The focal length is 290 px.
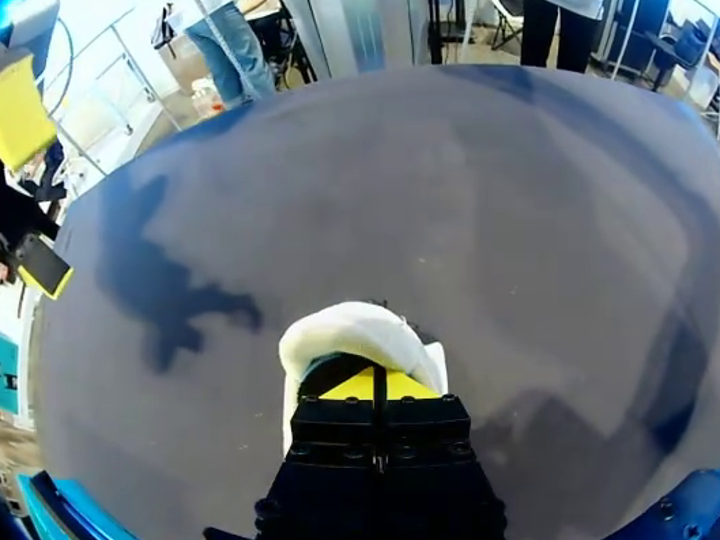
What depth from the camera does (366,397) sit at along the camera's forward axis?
0.092m

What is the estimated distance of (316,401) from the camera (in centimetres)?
8.7

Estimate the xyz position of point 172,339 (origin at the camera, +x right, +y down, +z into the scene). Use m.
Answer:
(-0.190, 0.071, 0.240)

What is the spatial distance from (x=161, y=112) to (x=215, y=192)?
3250mm

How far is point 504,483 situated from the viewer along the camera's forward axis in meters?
0.142

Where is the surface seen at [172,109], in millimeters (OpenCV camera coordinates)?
(-2001, -1623, 2175)

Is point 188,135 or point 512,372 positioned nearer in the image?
point 512,372

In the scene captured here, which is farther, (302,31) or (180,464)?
(302,31)

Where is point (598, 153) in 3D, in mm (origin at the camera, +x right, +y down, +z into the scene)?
(275, -135, 228)

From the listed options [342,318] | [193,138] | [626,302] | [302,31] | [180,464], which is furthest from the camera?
[302,31]

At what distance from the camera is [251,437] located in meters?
0.191

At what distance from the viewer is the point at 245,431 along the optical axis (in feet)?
0.635

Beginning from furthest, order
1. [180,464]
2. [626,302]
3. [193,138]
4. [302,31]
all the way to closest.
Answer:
1. [302,31]
2. [193,138]
3. [180,464]
4. [626,302]

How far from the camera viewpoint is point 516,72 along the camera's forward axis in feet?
1.004

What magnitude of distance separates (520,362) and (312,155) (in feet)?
0.920

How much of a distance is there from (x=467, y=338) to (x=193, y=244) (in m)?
0.286

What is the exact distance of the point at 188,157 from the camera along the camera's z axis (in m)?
0.357

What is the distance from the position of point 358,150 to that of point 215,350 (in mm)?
240

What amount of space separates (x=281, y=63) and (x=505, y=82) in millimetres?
2082

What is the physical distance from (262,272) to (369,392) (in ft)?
0.593

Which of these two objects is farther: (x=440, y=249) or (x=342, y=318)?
(x=440, y=249)

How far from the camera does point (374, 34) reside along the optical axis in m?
0.492

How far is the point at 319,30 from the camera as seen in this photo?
20.36 inches
